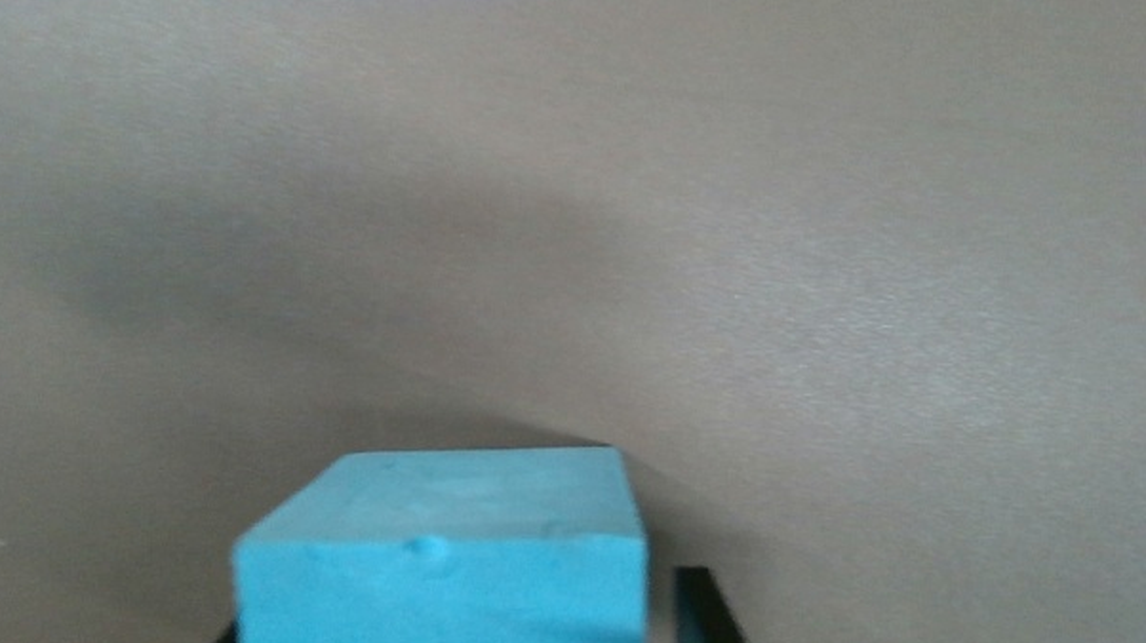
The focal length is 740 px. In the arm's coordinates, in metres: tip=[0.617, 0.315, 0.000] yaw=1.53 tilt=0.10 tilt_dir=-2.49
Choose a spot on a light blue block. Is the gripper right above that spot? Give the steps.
Light blue block: at (442, 602)
Going straight down, the gripper lands at: (493, 588)
Error right in the picture ~ 0.000 m
Error up in the picture ~ 0.022 m
Picture right, in the arm's axes = (cos(yaw), sin(yaw)) = (cos(1.53), sin(1.53)) = (0.041, 0.999)
Picture up, in the arm's axes = (-sin(yaw), cos(yaw)) = (-0.999, 0.041)
Move = error right * picture right + error up * picture up = 0.000 * (0.041, 0.999) + 0.022 * (-0.999, 0.041) = (-0.022, 0.001) m
Goal = tip + move = (0.617, 0.315) + (-0.022, 0.001) = (0.595, 0.316) m
Distance to move = sqrt((-0.022)**2 + 0.001**2) = 0.022 m
Lined up (within 0.02 m)? 0.022 >= 0.02, so no
